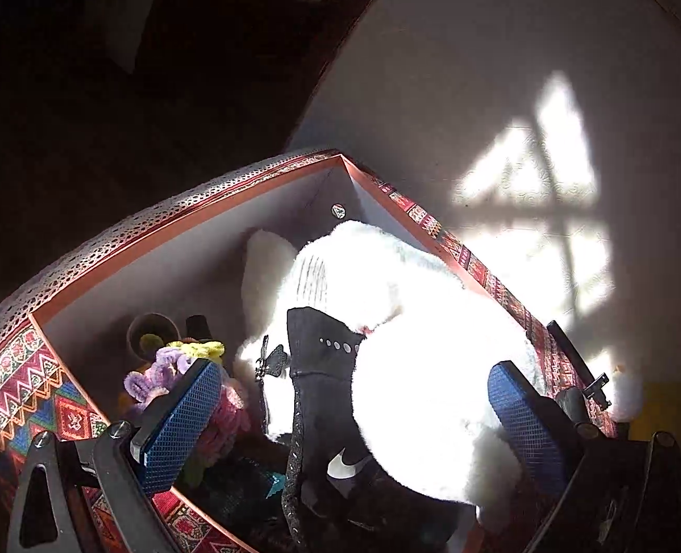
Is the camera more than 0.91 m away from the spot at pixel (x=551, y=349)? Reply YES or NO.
NO

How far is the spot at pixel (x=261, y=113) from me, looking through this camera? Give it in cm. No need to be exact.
Around 140 cm.

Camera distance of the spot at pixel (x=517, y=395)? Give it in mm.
83 mm from the camera.

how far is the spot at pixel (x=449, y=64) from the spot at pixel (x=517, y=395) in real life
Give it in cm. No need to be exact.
roughly 71 cm

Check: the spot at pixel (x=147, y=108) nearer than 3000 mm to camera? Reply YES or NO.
YES

